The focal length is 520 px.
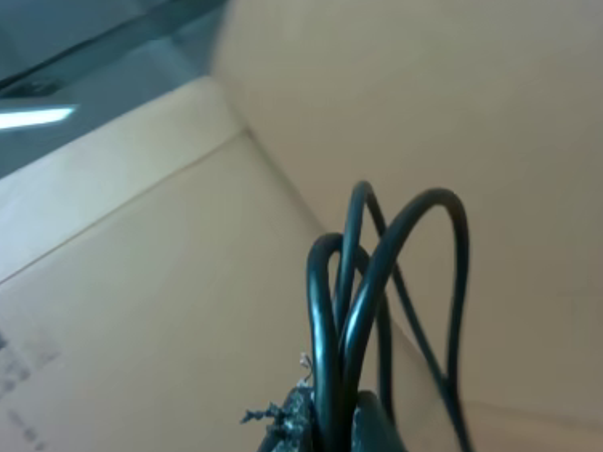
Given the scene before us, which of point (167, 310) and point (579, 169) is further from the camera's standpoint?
point (167, 310)

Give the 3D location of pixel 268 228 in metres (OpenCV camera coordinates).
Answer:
(-0.063, 0.005, 1.062)

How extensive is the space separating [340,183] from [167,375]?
47.0cm

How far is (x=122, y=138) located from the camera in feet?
3.42

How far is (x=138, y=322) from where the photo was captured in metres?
0.96

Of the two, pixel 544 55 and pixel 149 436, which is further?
pixel 149 436

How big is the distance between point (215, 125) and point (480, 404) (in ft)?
2.43

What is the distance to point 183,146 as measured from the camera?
42.02 inches

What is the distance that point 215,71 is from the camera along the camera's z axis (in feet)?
3.25

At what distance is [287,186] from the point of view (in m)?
1.09

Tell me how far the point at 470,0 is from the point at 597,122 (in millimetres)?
147

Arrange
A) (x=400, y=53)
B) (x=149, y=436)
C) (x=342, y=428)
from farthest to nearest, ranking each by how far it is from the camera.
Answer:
(x=149, y=436) > (x=400, y=53) > (x=342, y=428)

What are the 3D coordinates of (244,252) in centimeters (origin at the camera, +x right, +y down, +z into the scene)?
(-10.9, 5.2, 104.0)

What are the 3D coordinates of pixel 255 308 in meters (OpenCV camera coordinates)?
(-0.085, 0.159, 1.019)

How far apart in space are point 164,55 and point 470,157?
482.1cm

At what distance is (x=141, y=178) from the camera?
3.381 feet

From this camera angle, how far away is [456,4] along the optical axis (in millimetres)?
444

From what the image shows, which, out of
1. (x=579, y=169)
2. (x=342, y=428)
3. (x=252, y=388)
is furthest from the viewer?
(x=252, y=388)

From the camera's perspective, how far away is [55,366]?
0.91 meters

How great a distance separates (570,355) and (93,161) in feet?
2.85

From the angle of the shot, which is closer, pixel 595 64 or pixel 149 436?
pixel 595 64

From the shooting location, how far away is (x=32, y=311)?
92.3 centimetres

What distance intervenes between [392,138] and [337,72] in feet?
0.35
